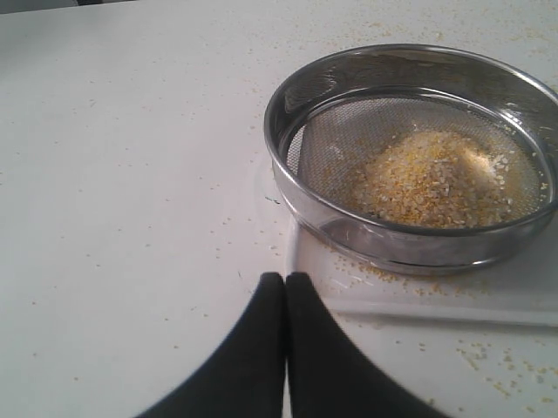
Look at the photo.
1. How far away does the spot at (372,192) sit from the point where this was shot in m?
0.296
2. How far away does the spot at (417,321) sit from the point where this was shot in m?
0.249
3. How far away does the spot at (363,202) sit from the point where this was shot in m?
0.296
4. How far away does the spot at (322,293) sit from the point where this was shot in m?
0.265
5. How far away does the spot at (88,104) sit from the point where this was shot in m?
0.466
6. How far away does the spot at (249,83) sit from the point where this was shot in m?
0.464
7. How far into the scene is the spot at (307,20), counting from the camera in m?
0.565
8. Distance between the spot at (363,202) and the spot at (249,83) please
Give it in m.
0.227
